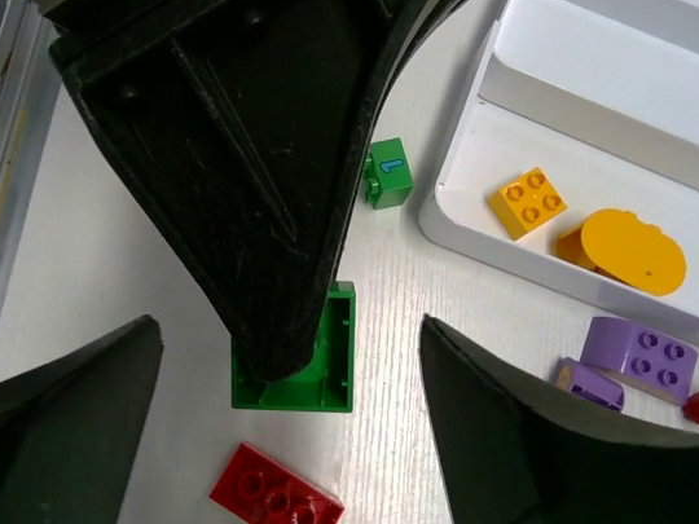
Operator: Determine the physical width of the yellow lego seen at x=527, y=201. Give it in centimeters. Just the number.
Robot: 3.6
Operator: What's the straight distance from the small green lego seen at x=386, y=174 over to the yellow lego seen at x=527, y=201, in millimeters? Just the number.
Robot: 89
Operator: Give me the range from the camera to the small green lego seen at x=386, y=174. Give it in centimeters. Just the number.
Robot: 29.5
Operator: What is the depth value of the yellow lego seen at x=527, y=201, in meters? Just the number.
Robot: 0.305
